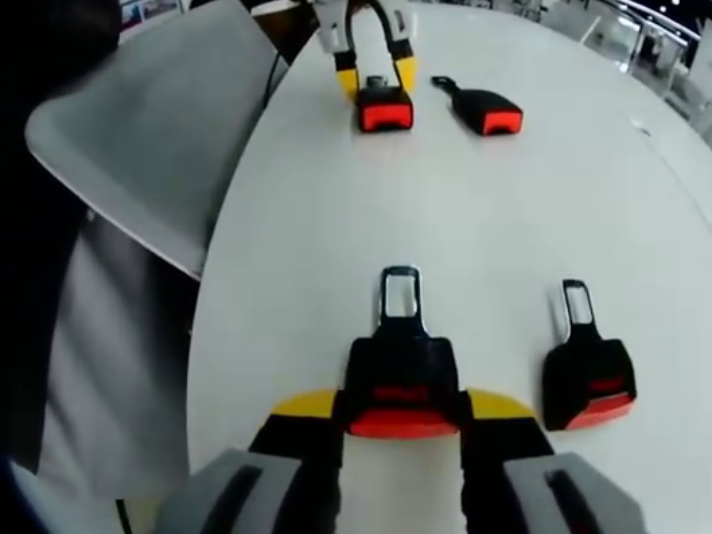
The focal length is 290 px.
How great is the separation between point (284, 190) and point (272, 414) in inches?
6.88

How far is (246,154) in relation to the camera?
0.257 metres

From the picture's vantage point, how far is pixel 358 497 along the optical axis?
0.104 meters

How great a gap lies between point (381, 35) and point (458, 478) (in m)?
0.748

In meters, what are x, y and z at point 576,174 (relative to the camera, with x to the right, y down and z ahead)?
(0.205, -0.089, 0.197)

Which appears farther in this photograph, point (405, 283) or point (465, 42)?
point (465, 42)

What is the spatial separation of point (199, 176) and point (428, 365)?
0.809 ft

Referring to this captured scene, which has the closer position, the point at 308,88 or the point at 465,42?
the point at 308,88

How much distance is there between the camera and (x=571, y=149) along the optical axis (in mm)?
217

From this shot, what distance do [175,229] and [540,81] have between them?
542 millimetres

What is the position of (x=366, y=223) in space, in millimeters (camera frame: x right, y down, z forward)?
(7, -29, 188)

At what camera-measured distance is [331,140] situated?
0.248 m

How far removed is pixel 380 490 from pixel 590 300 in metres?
0.158

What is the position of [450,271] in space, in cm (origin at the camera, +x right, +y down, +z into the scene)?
(5.6, 0.2, 16.2)

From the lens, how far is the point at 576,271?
14.9cm

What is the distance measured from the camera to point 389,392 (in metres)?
0.104

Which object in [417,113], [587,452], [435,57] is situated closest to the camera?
[587,452]

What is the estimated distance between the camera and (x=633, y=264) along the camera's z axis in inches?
5.60

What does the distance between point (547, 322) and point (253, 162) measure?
27.2 centimetres

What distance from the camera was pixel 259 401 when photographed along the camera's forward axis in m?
0.135

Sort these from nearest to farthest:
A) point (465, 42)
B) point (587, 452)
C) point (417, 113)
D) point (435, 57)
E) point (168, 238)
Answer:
point (587, 452) → point (168, 238) → point (417, 113) → point (435, 57) → point (465, 42)

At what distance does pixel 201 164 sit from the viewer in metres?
0.231

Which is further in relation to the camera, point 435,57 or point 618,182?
point 435,57
